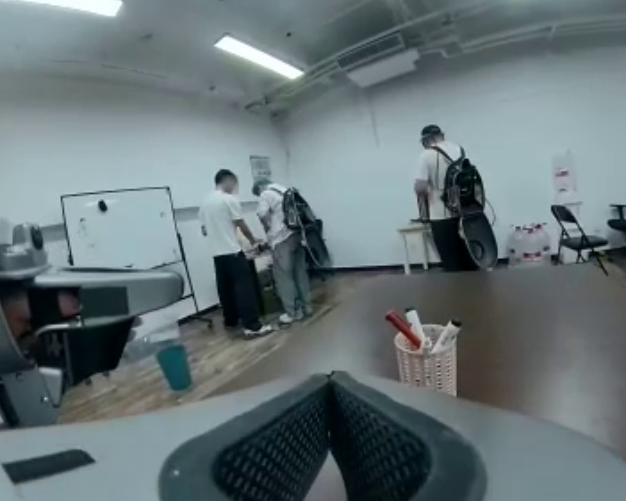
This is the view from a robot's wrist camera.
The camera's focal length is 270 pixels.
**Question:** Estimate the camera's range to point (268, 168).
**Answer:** about 4.51 m

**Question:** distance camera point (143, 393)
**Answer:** about 1.81 m

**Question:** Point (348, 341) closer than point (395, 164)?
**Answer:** yes

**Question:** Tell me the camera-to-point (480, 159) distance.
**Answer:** about 2.99 m

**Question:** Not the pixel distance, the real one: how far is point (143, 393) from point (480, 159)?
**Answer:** about 4.32 m

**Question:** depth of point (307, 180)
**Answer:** about 4.73 m

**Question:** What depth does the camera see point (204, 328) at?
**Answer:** about 3.06 m

